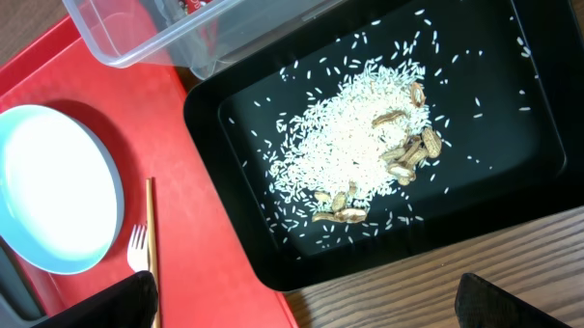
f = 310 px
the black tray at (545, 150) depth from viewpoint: 23.6 centimeters
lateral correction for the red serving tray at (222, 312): Left
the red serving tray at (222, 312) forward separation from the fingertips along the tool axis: 16.6 centimeters
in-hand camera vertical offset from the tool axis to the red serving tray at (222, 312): Down: 20.0 centimeters
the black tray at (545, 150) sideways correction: Right: 18.1 centimeters
